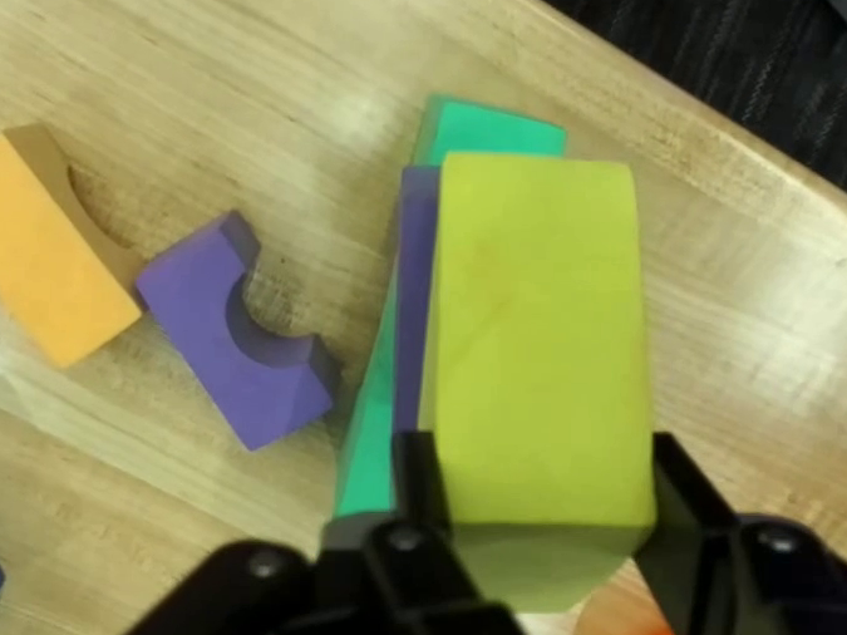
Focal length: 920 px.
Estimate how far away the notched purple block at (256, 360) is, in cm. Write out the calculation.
True size ≈ 7.8 cm
Opposite edges: (181, 241), (299, 429)
Apparent size = sqrt((299 - 181)^2 + (429 - 241)^2) = 222 px
Depth = focal length * true size / apparent size = 920 * 7.8 / 222 = 32.3 cm
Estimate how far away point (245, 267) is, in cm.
31.4
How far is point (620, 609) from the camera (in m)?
0.40
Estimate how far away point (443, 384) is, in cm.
15.9
